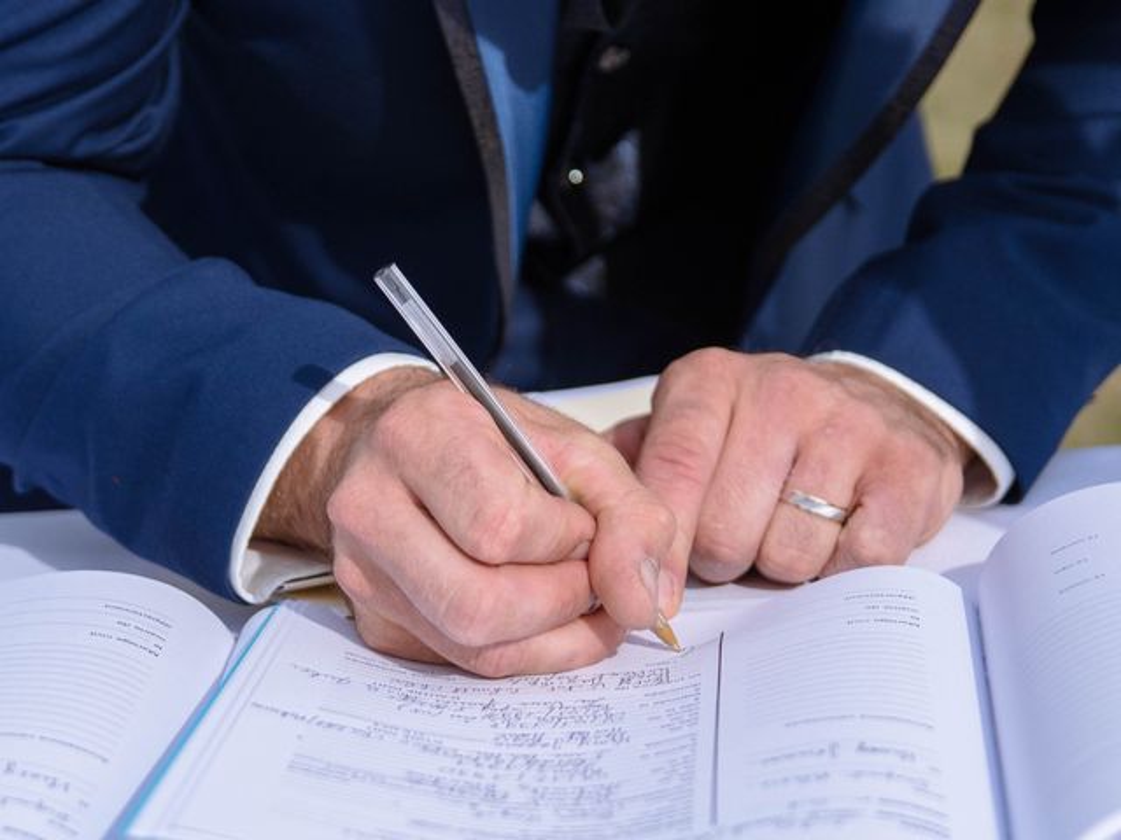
<question>Please estimate how far the silver pen at x=479, y=392 lies from the shirt cuff at x=274, y=557. Reply in plain English.</question>
<answer>Straight-line distance, the silver pen at x=479, y=392 to the shirt cuff at x=274, y=557: 4.0 inches.</answer>
<question>how big is the silver pen at x=479, y=392 lengthwise
Answer in a sentence.</question>
<answer>Based on the photo, the length of the silver pen at x=479, y=392 is estimated at 5.3 inches.</answer>
